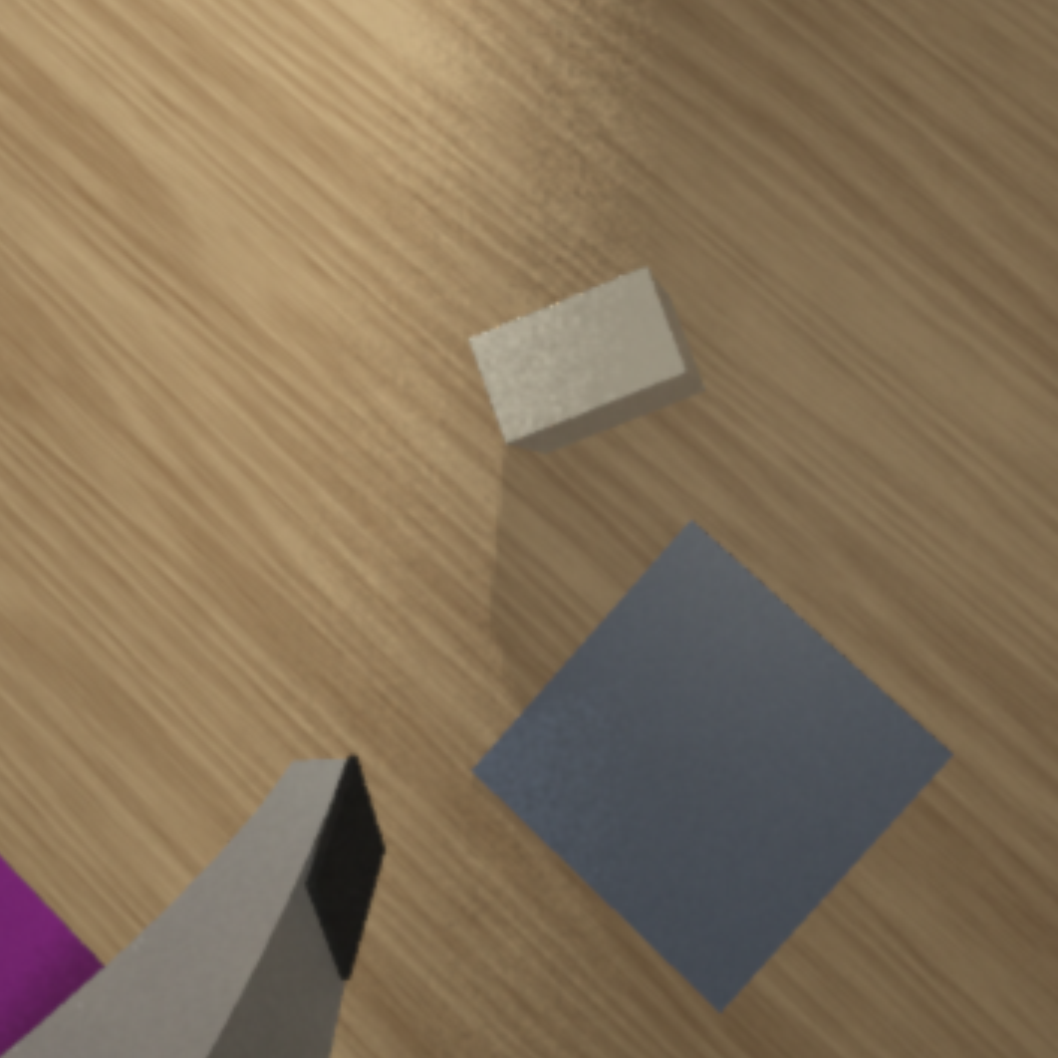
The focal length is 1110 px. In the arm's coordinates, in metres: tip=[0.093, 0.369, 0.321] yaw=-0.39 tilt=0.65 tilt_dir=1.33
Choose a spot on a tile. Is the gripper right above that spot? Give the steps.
Tile: at (709, 763)
Where the gripper would land if it went straight down: (806, 621)
Offset right in the picture: about -0.032 m
Offset up in the picture: about -0.043 m
Picture right, in the arm's axes = (cos(yaw), sin(yaw)) = (cos(-0.39), sin(-0.39)) = (0.925, -0.380)
Picture up, in the arm's axes = (-sin(yaw), cos(yaw)) = (0.380, 0.925)
Move = offset right * picture right + offset up * picture up = -0.032 * (0.925, -0.380) + (-0.043) * (0.380, 0.925) = (-0.046, -0.028) m
Target = tip + move = (0.093, 0.369) + (-0.046, -0.028) = (0.047, 0.341) m
Distance to move = sqrt((-0.046)^2 + (-0.028)^2) = 0.054 m
Lined up (within 0.02 m)? 0.054 >= 0.02, so no
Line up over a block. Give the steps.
Block: at (587, 363)
Where the gripper would land if it went straight down: (806, 621)
Offset right in the picture: about -0.058 m
Offset up in the picture: about 0.078 m
Picture right, in the arm's axes = (cos(yaw), sin(yaw)) = (cos(-0.39), sin(-0.39)) = (0.925, -0.380)
Picture up, in the arm's axes = (-sin(yaw), cos(yaw)) = (0.380, 0.925)
Move = offset right * picture right + offset up * picture up = -0.058 * (0.925, -0.380) + 0.078 * (0.380, 0.925) = (-0.024, 0.094) m
Target = tip + move = (0.093, 0.369) + (-0.024, 0.094) = (0.069, 0.463) m
Distance to move = sqrt((-0.024)^2 + 0.094^2) = 0.097 m
Lined up before the move (within 0.02 m)? 0.097 >= 0.02, so no
